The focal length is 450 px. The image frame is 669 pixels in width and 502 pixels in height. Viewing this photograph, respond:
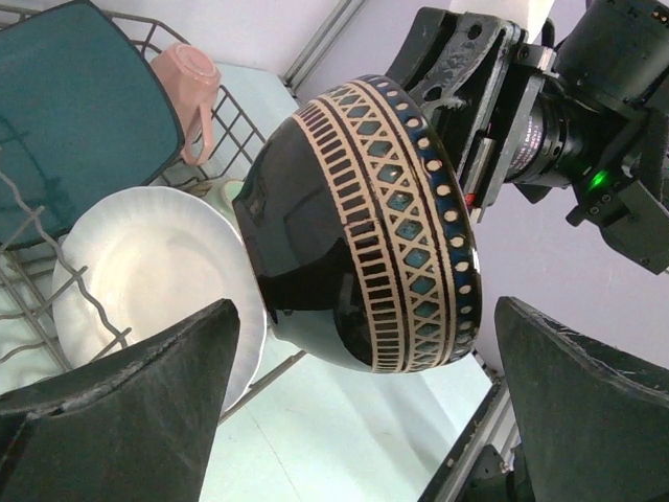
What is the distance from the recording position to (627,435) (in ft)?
0.22

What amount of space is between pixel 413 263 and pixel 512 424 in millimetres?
716

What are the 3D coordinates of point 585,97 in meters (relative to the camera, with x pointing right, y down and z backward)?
(0.143, -0.087, -0.244)

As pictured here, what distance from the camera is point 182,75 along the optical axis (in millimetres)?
498

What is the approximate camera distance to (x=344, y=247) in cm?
12.7

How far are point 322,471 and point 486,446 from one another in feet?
0.96

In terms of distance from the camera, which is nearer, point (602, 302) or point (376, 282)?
point (376, 282)

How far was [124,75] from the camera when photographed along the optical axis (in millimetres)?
403

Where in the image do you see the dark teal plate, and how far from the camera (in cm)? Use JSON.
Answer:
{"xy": [39, 115], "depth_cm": 40.0}

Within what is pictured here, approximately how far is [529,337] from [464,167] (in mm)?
123

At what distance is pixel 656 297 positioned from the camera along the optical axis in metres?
0.66

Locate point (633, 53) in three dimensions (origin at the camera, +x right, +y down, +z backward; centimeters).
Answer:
(15.9, -10.5, -22.5)

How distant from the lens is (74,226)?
0.35m

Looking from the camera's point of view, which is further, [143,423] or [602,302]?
[602,302]

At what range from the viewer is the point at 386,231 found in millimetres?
123

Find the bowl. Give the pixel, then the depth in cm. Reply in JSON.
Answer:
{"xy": [363, 225], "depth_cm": 12.4}

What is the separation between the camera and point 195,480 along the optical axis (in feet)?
0.38

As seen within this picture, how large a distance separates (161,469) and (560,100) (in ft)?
0.85

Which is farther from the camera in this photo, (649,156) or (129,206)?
(129,206)
